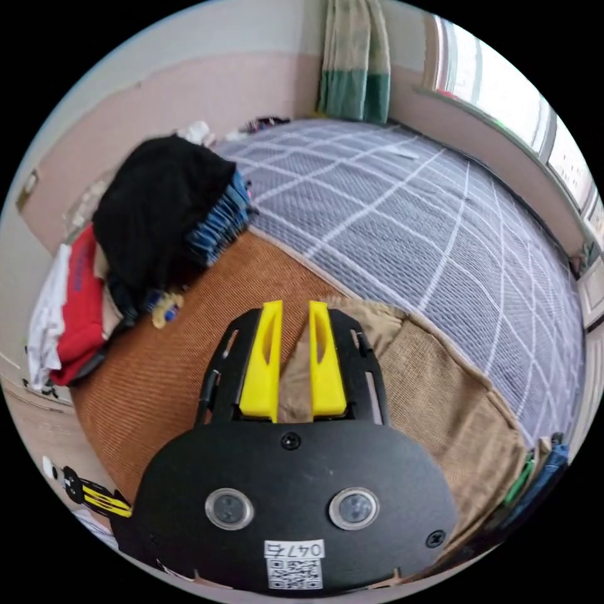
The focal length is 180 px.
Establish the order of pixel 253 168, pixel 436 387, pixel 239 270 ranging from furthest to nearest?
pixel 253 168, pixel 239 270, pixel 436 387

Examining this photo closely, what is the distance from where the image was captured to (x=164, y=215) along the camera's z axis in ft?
0.690

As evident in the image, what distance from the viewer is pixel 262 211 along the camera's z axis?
1.395 feet

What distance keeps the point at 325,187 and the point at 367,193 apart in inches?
5.09

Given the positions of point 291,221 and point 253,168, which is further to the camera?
point 253,168

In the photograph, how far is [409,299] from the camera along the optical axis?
321mm

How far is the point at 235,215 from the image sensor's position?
311 mm

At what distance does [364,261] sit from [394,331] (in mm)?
156

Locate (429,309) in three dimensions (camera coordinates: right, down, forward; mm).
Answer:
(256, 2, 312)

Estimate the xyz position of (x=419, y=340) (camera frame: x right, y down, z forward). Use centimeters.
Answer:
(21.7, 6.1, 28.9)

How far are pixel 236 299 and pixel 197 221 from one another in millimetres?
162

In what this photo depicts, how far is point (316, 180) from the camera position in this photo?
0.490 metres

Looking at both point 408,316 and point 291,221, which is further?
point 291,221

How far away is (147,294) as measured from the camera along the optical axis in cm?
30.7

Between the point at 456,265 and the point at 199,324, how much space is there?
0.619 m

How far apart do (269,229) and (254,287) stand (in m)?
0.160

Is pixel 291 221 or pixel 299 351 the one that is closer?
pixel 299 351

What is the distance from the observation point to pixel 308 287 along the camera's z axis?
336 millimetres

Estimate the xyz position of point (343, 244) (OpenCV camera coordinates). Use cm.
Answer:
(8.8, -14.1, 37.4)

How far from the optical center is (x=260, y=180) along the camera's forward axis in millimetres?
504

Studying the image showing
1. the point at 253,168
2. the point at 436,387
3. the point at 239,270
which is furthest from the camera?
the point at 253,168

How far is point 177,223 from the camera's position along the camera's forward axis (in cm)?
22.7

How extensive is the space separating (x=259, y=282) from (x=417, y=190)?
25.12 inches
